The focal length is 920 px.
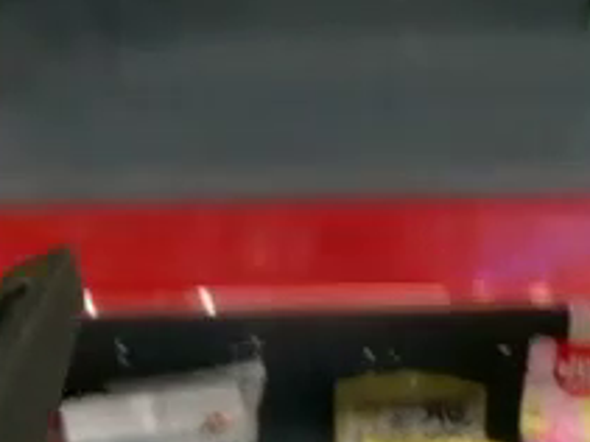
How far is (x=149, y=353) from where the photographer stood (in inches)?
33.32

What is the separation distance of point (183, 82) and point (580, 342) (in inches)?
13.05

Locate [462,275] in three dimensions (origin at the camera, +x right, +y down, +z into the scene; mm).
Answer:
(66, 22, 352)

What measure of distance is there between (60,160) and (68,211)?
0.123ft

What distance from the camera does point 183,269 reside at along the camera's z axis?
1.175 feet

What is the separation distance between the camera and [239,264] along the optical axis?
0.356 metres

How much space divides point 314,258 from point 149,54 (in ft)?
0.546

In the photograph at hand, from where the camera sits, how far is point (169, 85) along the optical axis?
1.440ft

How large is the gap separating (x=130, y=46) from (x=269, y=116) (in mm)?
107

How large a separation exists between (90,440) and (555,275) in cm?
49.6

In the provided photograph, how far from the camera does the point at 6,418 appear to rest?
0.098m

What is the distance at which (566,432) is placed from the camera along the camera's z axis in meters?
0.597

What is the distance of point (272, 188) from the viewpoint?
1.172ft

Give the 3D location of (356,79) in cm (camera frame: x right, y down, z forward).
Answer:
(3.0, -6.4, 43.1)

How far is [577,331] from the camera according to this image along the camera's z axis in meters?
0.623

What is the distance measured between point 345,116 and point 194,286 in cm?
10.4

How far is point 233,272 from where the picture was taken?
357 millimetres

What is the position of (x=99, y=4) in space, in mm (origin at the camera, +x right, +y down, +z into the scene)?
(-105, -116, 521)
